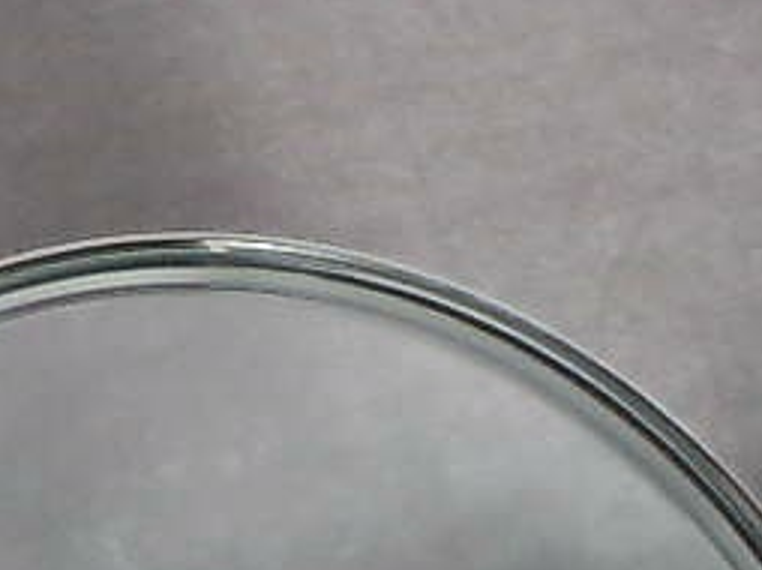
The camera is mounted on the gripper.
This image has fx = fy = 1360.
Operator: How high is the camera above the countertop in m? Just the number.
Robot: 0.395
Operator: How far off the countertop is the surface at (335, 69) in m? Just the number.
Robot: 0.000
